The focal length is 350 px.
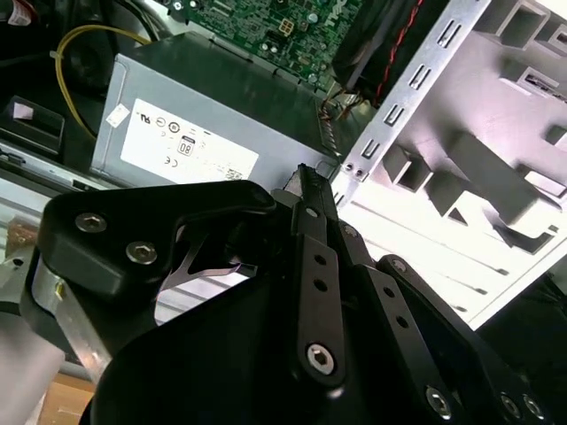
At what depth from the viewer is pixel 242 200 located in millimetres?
114

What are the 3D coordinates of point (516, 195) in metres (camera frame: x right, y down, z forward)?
(0.172, -0.010, 0.254)

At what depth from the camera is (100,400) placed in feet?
0.169

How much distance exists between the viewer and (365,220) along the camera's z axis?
0.424 meters

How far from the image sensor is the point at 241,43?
0.314m

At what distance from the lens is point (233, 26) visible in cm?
30.7

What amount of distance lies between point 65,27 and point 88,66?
3.6 centimetres

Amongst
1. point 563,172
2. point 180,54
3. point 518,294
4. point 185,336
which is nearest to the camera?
point 185,336

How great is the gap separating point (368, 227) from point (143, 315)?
37.7 centimetres

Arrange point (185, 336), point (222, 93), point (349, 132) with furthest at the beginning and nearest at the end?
1. point (349, 132)
2. point (222, 93)
3. point (185, 336)

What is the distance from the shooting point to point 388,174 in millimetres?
362

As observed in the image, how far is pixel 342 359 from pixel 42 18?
0.352 meters

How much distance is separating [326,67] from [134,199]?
273 mm

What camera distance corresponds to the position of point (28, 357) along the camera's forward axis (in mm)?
388

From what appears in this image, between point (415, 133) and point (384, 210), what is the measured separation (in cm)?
9.8

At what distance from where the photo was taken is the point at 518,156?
36.7 centimetres

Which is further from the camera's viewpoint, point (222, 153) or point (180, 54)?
point (180, 54)

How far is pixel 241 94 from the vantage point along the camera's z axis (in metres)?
0.233

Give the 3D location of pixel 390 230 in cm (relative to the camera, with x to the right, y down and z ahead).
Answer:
(13.2, 2.6, 43.0)

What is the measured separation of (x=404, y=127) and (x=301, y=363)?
1.109 feet

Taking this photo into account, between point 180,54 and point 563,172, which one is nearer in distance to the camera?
point 180,54

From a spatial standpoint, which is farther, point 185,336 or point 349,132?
point 349,132

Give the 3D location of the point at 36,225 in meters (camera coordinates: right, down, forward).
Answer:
(-0.316, 0.020, 0.447)
